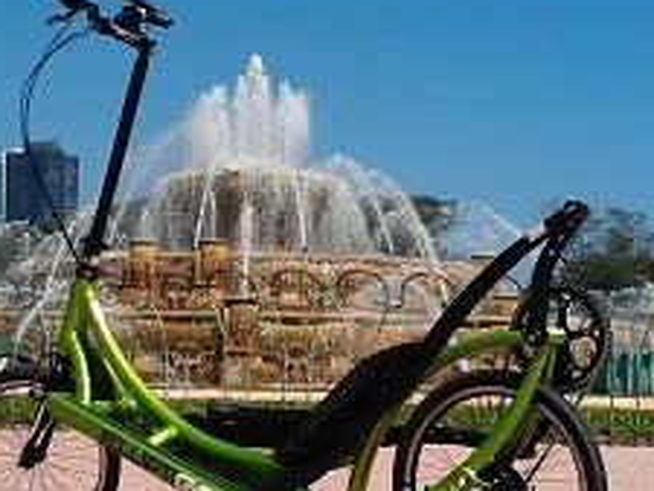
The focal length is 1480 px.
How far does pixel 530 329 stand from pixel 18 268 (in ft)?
76.0

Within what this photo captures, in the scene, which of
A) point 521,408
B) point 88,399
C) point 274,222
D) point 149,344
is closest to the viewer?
point 521,408

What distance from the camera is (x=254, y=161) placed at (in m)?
29.2

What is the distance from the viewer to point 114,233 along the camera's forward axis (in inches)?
1234

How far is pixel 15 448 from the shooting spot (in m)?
6.17

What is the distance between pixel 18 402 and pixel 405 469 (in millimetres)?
1872

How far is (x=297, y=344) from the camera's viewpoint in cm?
1944

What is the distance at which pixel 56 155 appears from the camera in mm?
6669

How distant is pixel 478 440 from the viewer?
4.89 m

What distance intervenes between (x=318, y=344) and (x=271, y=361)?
820mm

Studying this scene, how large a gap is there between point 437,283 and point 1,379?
57.6 ft

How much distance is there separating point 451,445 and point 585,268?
44.4 metres

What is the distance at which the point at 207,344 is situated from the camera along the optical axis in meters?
19.6

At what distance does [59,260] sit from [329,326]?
23.4ft

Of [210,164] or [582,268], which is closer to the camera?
[210,164]

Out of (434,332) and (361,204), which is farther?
(361,204)

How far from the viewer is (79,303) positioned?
5874 millimetres

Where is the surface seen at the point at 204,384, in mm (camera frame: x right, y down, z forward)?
(-1618, 1848, 19505)

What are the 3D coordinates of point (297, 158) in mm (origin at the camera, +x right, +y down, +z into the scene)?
(-618, -1824, 31184)

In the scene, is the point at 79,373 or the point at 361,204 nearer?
the point at 79,373

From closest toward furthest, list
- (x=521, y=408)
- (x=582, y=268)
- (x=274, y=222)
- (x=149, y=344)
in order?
(x=521, y=408) < (x=149, y=344) < (x=274, y=222) < (x=582, y=268)

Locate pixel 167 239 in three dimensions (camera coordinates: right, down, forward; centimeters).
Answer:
(-314, -11, 2899)

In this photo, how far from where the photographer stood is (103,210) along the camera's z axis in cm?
604
